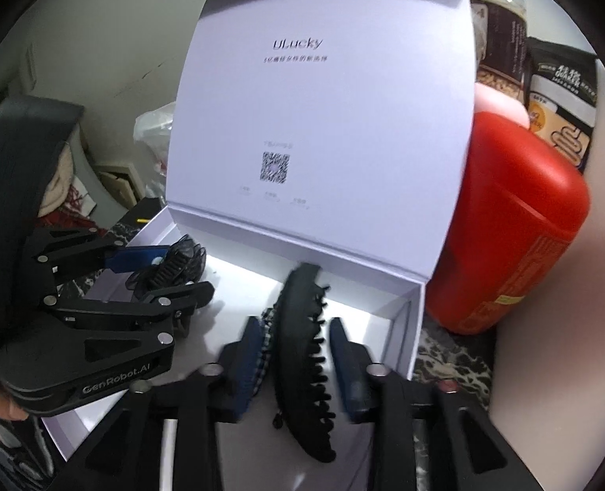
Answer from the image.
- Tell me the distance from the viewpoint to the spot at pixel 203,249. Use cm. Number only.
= 16.6
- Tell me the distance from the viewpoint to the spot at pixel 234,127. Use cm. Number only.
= 15.2
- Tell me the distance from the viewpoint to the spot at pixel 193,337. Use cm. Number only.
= 16.8
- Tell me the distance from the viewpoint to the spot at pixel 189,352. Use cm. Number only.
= 16.0
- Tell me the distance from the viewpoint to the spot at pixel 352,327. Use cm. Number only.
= 17.3
